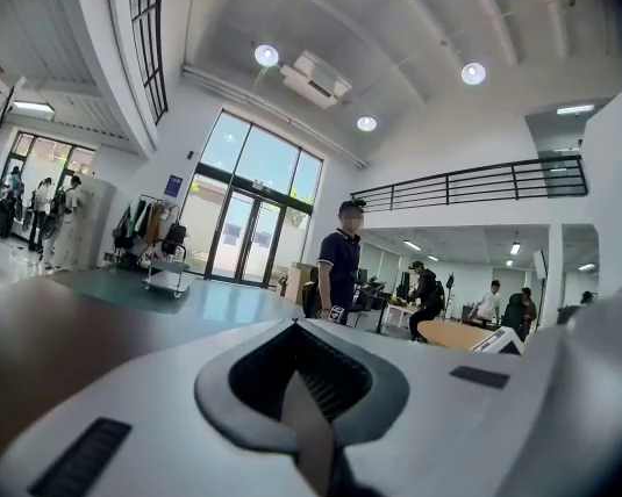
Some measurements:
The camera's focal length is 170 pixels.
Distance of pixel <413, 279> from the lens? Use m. 7.541 m or so.
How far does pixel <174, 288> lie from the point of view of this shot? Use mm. About 2165 mm.
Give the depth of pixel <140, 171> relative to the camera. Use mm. About 2417 mm.
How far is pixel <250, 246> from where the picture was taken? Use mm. It's about 4392 mm away.
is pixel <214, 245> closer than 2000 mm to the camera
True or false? false
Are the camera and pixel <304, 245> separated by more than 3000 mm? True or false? true
